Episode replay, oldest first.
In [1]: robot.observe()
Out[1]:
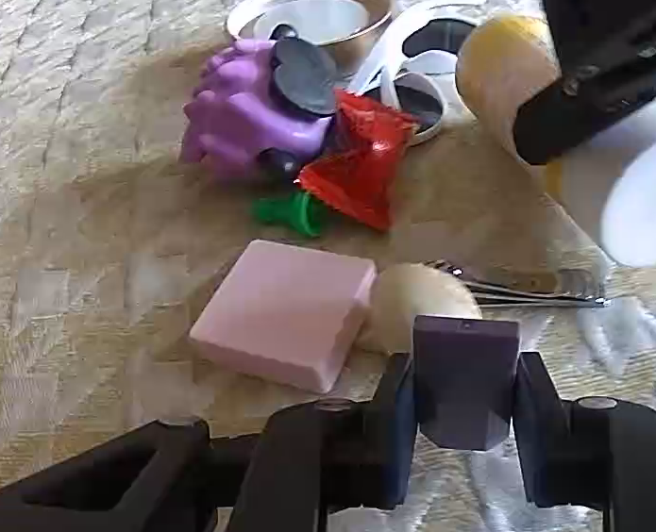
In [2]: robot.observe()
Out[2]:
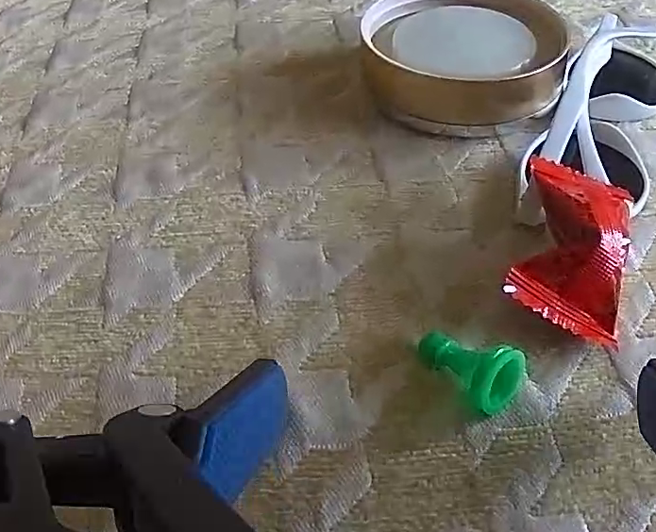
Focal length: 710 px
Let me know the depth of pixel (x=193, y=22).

~30.6 cm

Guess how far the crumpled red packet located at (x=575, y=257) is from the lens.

~17.0 cm

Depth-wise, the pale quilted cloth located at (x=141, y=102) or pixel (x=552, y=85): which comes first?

pixel (x=552, y=85)

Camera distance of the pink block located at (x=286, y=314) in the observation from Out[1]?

~19.7 cm

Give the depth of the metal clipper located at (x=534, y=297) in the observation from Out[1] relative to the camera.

~20.1 cm

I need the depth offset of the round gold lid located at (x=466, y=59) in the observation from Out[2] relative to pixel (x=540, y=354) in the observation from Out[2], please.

~6.1 cm

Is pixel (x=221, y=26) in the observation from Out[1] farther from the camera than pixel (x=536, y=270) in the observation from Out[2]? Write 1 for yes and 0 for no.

1

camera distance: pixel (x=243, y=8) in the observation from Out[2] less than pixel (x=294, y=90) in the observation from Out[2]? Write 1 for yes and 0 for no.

0

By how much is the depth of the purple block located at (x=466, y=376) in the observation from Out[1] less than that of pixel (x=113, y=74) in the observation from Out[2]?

14.7 cm

